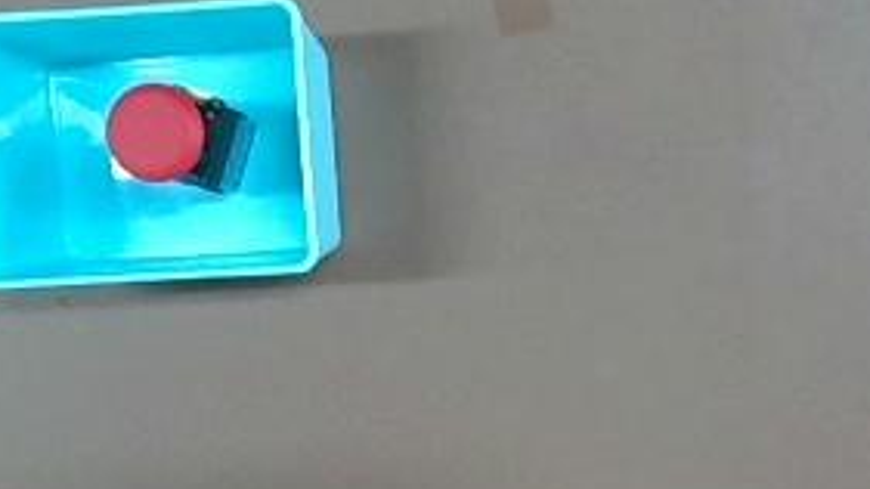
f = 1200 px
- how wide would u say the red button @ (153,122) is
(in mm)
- 39 mm
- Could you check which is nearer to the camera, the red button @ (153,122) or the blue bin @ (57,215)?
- the red button
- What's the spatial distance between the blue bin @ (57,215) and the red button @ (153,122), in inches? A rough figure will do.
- 4 in
